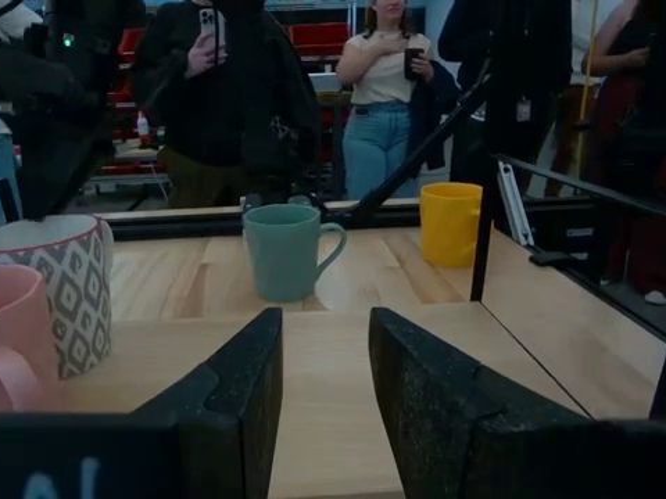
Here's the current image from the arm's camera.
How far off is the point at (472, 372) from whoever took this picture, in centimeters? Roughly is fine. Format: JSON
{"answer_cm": 7}
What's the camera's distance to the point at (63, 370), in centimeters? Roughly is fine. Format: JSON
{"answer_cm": 31}
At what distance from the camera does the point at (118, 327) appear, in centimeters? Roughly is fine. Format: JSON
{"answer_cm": 37}
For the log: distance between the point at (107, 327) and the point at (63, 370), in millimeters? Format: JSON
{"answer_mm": 43}
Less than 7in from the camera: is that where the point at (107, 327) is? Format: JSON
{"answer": false}
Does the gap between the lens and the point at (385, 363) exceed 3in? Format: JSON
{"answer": true}
